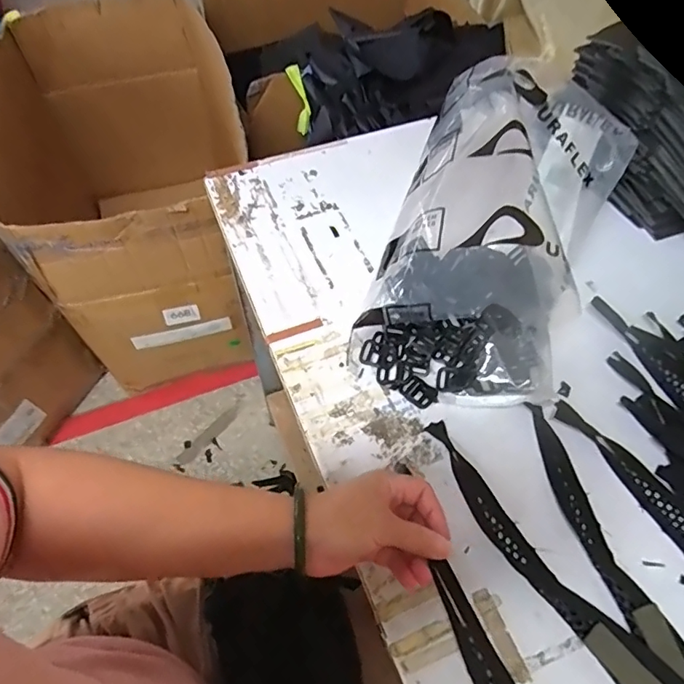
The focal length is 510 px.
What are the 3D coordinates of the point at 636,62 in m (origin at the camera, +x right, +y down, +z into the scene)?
(0.317, -0.301, 0.549)

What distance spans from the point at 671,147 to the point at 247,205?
484mm

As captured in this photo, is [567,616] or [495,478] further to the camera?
[495,478]

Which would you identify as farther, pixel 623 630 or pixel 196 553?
pixel 623 630

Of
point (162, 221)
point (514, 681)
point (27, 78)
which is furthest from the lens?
point (27, 78)

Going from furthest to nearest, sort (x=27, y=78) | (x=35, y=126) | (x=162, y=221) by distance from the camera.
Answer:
(x=35, y=126) > (x=27, y=78) > (x=162, y=221)

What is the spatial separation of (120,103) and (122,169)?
0.825ft

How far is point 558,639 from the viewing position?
40.4cm

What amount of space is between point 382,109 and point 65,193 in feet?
3.582

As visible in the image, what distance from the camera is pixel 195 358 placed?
1192mm

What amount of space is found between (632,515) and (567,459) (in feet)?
0.227

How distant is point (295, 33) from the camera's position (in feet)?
4.320

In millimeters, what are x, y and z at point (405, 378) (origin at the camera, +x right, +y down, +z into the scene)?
(64, 36, 512)

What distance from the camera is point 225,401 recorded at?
1289 mm

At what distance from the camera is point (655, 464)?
1.559ft

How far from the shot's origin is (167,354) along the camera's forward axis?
1141mm

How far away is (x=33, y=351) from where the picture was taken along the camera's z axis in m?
1.011

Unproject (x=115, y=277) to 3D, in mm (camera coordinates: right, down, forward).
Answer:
(-416, -118, 934)

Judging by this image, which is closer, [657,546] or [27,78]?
[657,546]

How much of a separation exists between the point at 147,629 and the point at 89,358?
94.8 cm

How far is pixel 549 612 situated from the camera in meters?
0.412

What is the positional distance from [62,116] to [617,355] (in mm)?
1371

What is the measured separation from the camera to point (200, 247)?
0.942 metres
